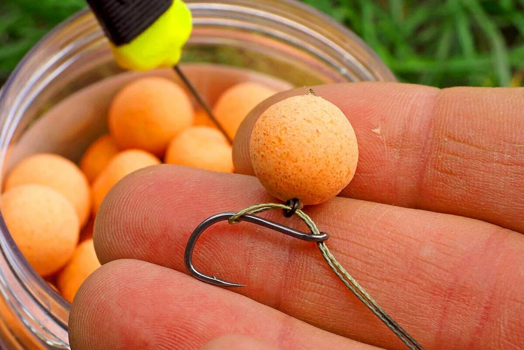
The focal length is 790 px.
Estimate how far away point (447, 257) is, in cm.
11.0
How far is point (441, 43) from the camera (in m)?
0.19
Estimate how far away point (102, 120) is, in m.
0.16
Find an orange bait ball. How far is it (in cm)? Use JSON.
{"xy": [304, 150], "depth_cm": 10.5}
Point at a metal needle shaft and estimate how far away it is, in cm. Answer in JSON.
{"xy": [201, 102], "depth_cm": 14.5}
